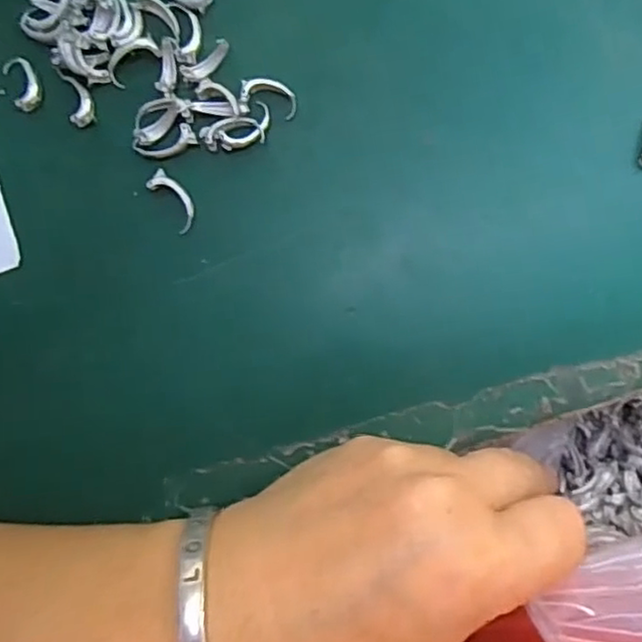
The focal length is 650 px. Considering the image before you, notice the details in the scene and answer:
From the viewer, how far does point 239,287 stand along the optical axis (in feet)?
0.792

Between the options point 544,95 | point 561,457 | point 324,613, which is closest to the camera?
point 324,613

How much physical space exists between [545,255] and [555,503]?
8.7 cm

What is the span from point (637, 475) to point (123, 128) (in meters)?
0.268

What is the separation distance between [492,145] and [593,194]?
1.61 inches

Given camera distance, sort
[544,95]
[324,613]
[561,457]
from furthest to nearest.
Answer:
[561,457]
[544,95]
[324,613]

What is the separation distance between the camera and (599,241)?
0.225 metres

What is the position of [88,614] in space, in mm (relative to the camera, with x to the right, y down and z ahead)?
(-62, 78, 188)

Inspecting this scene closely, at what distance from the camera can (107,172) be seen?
0.238 meters

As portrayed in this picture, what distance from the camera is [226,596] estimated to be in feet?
0.600

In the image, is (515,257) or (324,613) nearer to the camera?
(324,613)

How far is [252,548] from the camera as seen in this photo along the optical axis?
7.46 inches

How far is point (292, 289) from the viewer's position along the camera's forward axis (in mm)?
239

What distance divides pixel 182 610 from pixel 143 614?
0.011 metres

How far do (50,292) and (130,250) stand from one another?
3.3 cm

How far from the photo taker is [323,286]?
23.7 cm

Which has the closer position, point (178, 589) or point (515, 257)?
point (178, 589)

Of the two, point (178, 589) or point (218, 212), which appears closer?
point (178, 589)

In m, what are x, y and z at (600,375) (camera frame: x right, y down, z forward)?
(0.100, 0.019, 0.225)

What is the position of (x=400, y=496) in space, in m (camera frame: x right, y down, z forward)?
(0.023, 0.048, 0.183)

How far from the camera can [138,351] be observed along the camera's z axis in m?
0.245

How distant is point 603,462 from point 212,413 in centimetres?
18.7

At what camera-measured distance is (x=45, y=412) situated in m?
0.245
